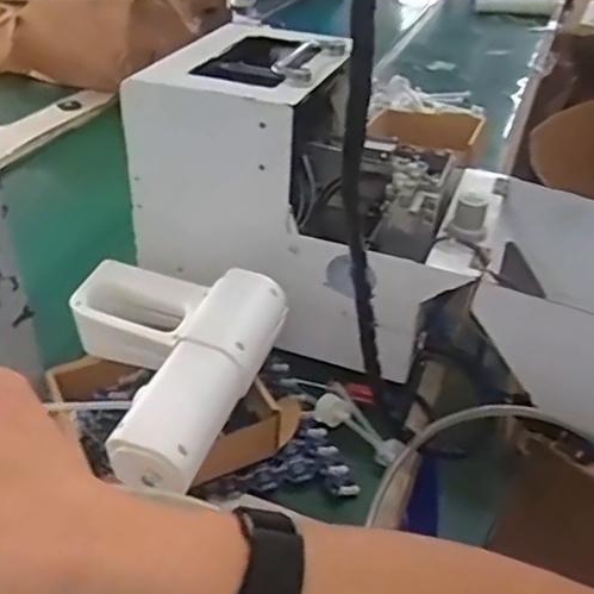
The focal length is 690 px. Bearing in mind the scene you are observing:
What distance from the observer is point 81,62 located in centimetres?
132.1

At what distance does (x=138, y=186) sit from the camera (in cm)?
67.3

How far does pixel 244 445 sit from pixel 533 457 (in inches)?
14.91

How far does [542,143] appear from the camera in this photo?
169.5 centimetres

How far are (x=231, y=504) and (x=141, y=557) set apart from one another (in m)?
0.32

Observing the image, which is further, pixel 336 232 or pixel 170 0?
pixel 170 0

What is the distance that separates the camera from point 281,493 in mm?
583

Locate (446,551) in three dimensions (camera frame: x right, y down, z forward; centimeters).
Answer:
(6.8, 11.5, 32.2)

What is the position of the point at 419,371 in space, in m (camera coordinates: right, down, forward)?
(0.125, 0.076, 0.717)

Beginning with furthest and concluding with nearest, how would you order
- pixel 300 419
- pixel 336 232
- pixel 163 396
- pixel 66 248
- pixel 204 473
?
pixel 66 248, pixel 336 232, pixel 300 419, pixel 204 473, pixel 163 396

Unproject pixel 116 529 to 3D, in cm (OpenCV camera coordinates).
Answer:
(-6.6, 8.5, 25.3)

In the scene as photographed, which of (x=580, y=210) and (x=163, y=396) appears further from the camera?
(x=580, y=210)

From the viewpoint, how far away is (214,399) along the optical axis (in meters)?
0.53

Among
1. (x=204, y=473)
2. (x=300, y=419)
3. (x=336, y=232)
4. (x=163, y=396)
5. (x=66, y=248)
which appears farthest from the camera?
(x=66, y=248)

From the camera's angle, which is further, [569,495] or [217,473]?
[569,495]

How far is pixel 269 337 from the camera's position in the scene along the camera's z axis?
58.6cm

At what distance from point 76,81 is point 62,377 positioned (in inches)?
36.86

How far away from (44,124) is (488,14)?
1.60 meters

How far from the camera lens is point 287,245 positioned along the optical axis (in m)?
0.65

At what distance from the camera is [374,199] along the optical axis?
722 millimetres

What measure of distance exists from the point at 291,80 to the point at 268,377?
0.28m

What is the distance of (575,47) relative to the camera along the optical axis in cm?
212.1
